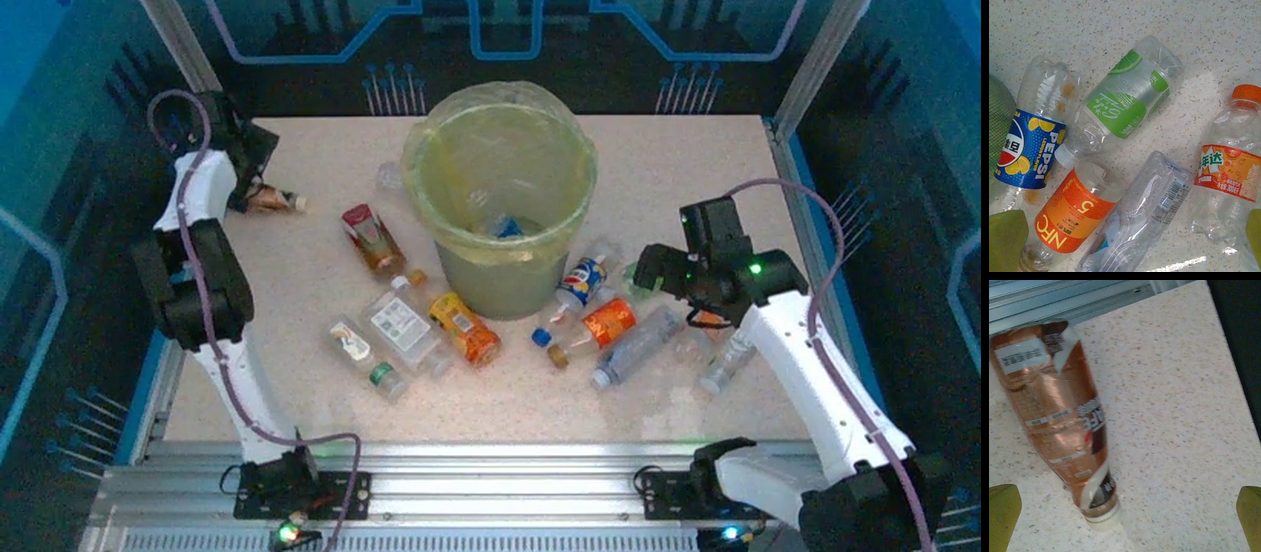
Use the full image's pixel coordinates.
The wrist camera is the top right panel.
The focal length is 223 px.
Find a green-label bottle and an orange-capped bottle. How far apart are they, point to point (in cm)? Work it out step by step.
Green-label bottle: at (1126, 108), depth ≈ 21.3 cm
Orange-capped bottle: at (1231, 164), depth ≈ 19.7 cm
Difference across the image ≈ 10.7 cm
Depth difference = 21.3 - 19.7 = 1.6 cm
Total distance = √(difference across the image² + depth difference²) = √(10.7² + 1.6²) = 10.8 cm
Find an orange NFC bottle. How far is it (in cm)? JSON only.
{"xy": [1072, 212], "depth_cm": 20.8}
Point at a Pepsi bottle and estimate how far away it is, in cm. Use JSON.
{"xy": [1029, 147], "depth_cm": 22.8}
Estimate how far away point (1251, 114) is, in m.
0.210
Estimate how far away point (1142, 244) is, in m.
0.219
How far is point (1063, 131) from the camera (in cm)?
25.6
